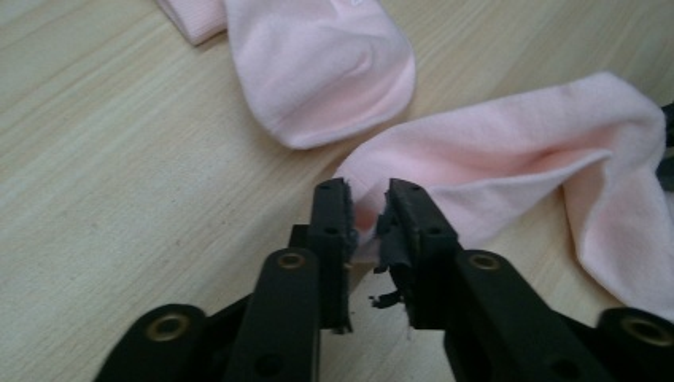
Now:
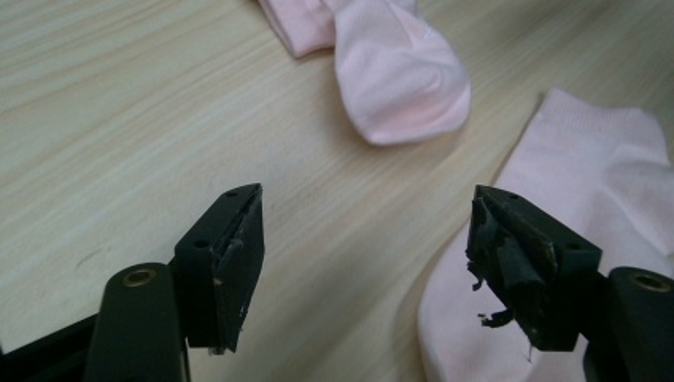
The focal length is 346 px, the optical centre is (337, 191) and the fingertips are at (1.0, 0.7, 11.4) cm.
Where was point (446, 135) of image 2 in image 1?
[386, 124]
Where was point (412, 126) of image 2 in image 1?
[341, 120]
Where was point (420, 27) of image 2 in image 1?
out of view
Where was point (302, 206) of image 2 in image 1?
[216, 236]
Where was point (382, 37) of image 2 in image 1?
[295, 8]
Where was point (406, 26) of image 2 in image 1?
out of view
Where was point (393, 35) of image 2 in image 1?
[310, 4]
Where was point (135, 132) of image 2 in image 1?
out of view
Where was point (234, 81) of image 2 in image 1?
[115, 85]
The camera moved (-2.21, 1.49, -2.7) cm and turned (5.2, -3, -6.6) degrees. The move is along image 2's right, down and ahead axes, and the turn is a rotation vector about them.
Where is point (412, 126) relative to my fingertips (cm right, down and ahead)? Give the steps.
Match in image 1: (341, 120)
Lens distortion: small
Corrected for the turn = (341, 120) rotated by (-5.2, 3, 6.6) degrees = (365, 154)
Shift in x = 365 - 412 = -47 px
Pixels from centre = 365 - 337 = 28 px
Depth = (focal length * move right - pixels from centre * move ahead) / shift = (346 * (-2.21) - 28 * (-2.7)) / (-47) = (-764.66 - (-75.6)) / (-47) = -689.06 / (-47) = 14.7 cm
Right of the camera = (x - centre x) * depth / focal length = (412 - 337) * 14.7 / 346 = 3.2 cm
Down from the camera = (y - centre y) * depth / focal length = (126 - 191) * 14.7 / 346 = -2.8 cm
From the fingertips = (right, down, depth) - fingertips = (3.2, -2.8, 14.7) - (1.0, 0.7, 11.4) = (2.2, -3.5, 3.3) cm
Is that point where the fingertips would close? no
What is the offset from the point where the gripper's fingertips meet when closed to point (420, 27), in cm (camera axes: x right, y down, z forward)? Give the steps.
Match in image 1: out of view, so can't triangulate
Depth: about 16.7 cm
Right of the camera = (x - centre x) * depth / focal length = (420 - 337) * 16.7 / 346 = 4.0 cm
Down from the camera = (y - centre y) * depth / focal length = (27 - 191) * 16.7 / 346 = -7.9 cm
From the fingertips = (right, down, depth) - fingertips = (4.0, -7.9, 16.7) - (1.0, 0.7, 11.4) = (3.0, -8.6, 5.3) cm
Is that point where the fingertips would close? no
